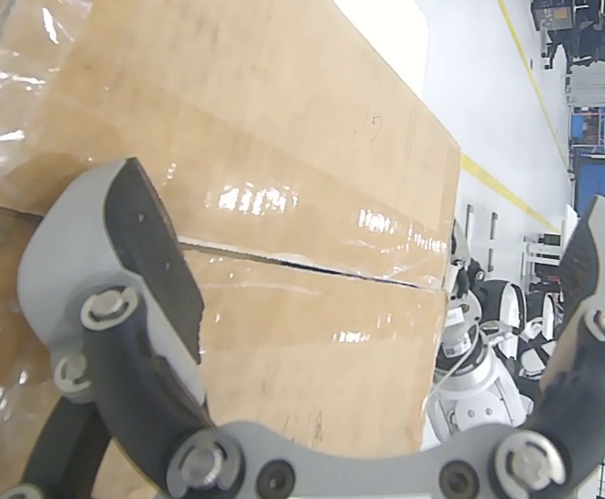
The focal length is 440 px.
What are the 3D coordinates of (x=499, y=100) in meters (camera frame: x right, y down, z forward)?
(1.637, -1.235, 3.349)

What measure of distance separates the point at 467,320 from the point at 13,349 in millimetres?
416

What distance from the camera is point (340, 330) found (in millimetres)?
208

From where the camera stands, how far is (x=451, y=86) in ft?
8.092

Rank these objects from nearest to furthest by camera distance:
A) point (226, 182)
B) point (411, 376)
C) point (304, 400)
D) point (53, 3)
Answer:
point (53, 3), point (226, 182), point (304, 400), point (411, 376)

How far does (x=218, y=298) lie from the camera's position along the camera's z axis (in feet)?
0.491

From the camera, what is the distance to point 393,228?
0.254 m

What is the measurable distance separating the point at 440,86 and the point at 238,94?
8.118ft

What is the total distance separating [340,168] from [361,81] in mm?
48

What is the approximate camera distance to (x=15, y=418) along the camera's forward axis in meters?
0.109

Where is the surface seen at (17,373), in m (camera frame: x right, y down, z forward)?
(-0.061, 0.026, 0.107)

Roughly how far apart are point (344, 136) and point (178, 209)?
0.327 ft

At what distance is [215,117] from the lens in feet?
0.481

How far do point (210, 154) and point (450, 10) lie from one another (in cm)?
270.2

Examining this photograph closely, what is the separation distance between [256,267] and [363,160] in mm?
93

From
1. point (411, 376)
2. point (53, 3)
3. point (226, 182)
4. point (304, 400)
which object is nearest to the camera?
point (53, 3)

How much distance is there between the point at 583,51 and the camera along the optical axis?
16.739 feet

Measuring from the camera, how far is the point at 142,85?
0.119m

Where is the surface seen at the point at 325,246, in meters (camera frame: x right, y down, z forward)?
(0.010, -0.001, 0.204)

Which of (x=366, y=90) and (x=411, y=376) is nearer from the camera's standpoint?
(x=366, y=90)

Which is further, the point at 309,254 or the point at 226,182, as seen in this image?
the point at 309,254

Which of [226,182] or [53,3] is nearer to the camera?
[53,3]

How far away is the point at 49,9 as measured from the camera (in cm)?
9.5
